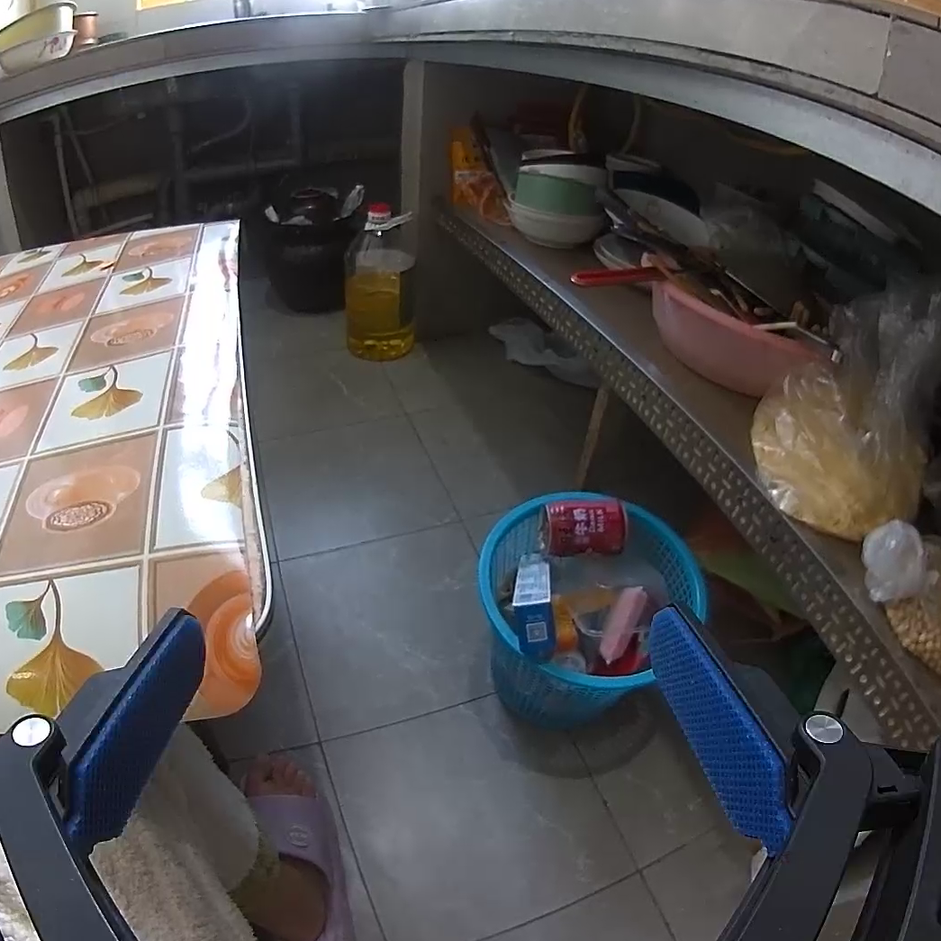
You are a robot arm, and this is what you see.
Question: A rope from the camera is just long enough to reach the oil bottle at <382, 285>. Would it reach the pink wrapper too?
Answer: yes

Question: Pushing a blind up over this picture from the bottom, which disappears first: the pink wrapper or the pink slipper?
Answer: the pink slipper

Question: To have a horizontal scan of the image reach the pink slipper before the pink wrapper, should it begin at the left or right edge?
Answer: left

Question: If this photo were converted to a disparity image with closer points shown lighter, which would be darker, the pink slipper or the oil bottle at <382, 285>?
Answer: the oil bottle

